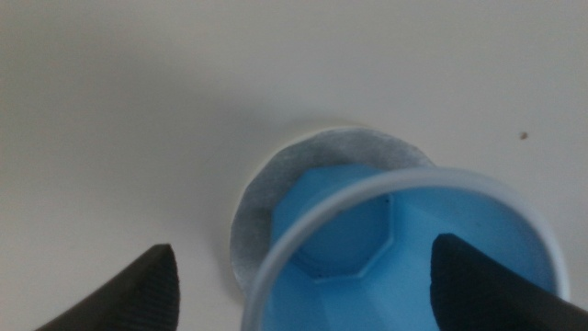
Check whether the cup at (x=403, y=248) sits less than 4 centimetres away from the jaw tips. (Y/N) N
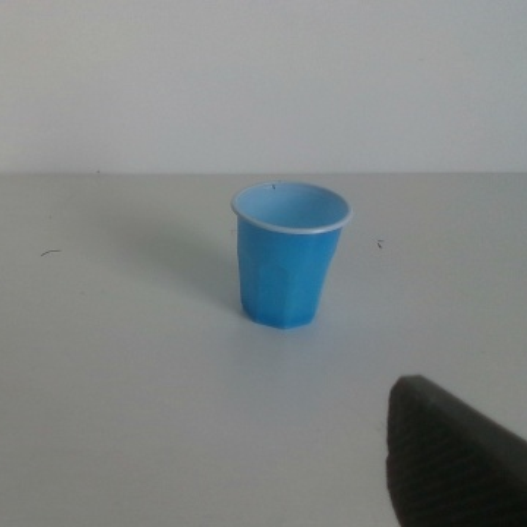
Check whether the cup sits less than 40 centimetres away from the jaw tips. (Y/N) Y
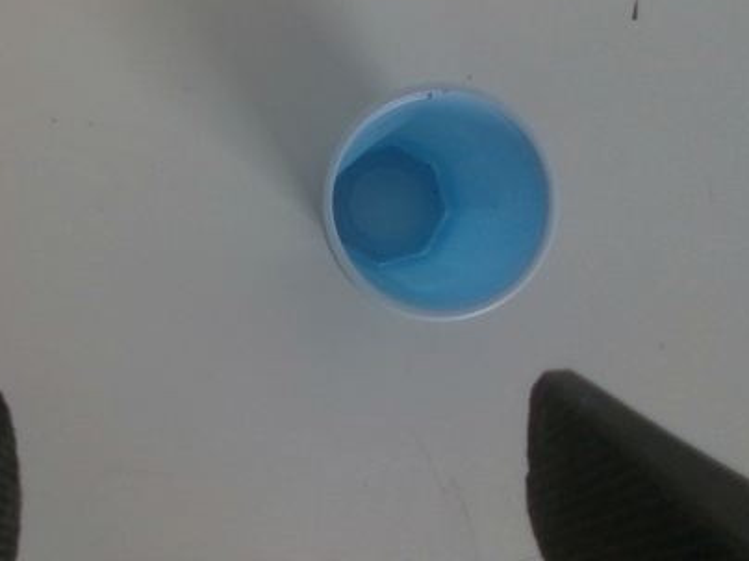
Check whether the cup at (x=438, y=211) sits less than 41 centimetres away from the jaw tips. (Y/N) Y
